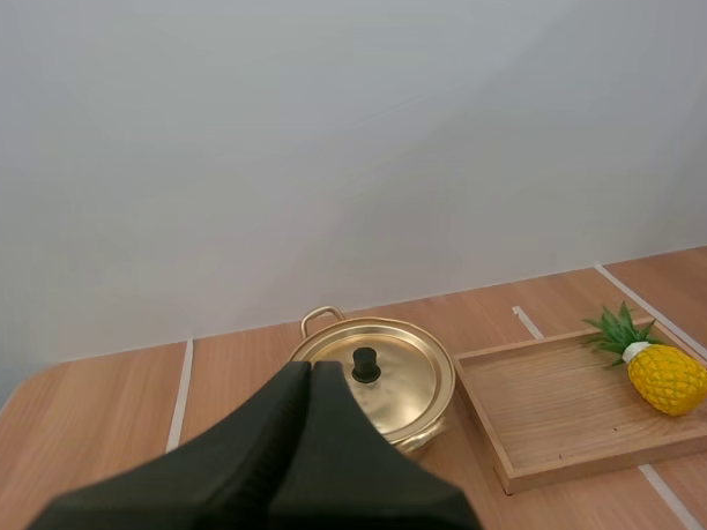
Which lies at the greater depth: point (547, 513) or point (21, 325)?
Probably point (21, 325).
Which of these two is further from the camera: point (65, 222), point (544, 251)?
Point (544, 251) is deeper.
What is the distance between the camera and point (350, 143)?
Depth: 51.6 cm.
What is the depth value of point (481, 206)?
The depth is 59.3 cm.
Camera-to-point (208, 367) range?
It's about 57.3 cm away.
What's the spatial distance between point (481, 206) and point (547, 513)?
Around 36.2 cm.
